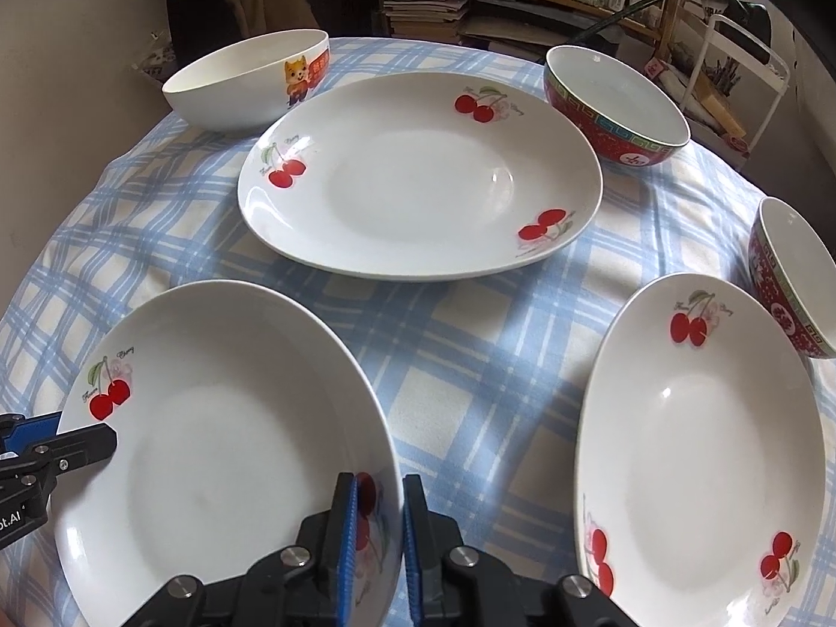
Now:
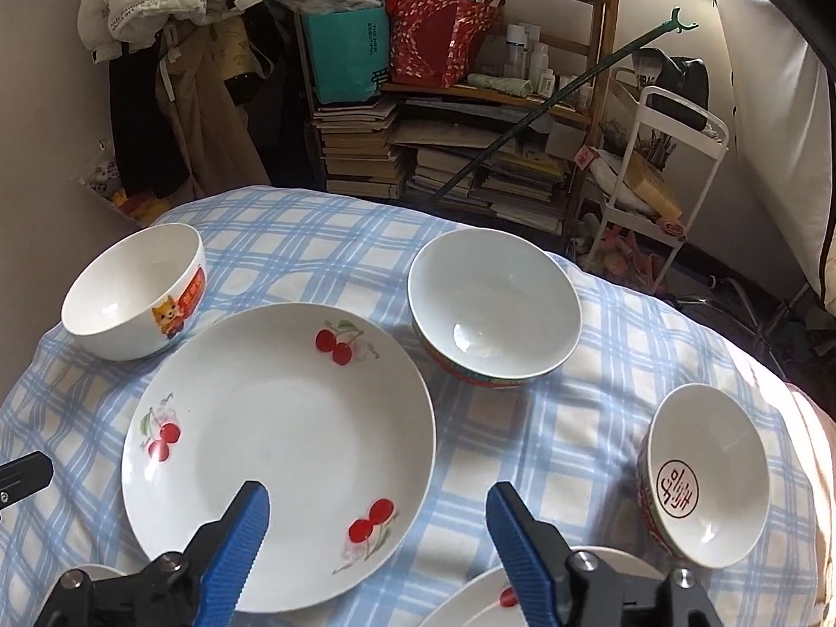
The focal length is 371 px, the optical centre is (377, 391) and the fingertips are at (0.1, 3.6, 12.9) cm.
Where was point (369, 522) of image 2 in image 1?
[540, 226]
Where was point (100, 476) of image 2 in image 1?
[195, 217]
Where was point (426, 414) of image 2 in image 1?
[586, 152]
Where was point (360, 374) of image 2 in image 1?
[505, 129]
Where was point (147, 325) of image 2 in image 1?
[274, 82]
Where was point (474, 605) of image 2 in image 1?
[649, 330]
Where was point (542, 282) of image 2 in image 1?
[650, 99]
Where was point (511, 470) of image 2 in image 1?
[649, 227]
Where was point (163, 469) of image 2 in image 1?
[286, 196]
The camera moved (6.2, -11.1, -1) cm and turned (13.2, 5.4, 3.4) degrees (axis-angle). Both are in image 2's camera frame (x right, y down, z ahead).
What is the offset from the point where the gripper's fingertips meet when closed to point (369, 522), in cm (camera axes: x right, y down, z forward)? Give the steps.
In image 1: (540, 226)
Lens distortion: too large to triangulate
Depth ≈ 17.9 cm
Right of the camera ≈ -0.4 cm
Down from the camera ≈ 6.6 cm
Offset = (right, down, depth) - fingertips = (-0.4, 6.6, 17.9) - (0.1, 3.6, 12.9) = (-0.5, 3.0, 5.0) cm
Between the fingers? no
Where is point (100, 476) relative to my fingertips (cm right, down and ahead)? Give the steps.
In image 1: (195, 217)
Lens distortion: too large to triangulate
Depth ≈ 20.1 cm
Right of the camera ≈ -19.4 cm
Down from the camera ≈ 5.9 cm
Offset = (right, down, depth) - fingertips = (-19.4, 5.9, 20.1) - (0.1, 3.6, 12.9) = (-19.5, 2.3, 7.2) cm
Between the fingers? no
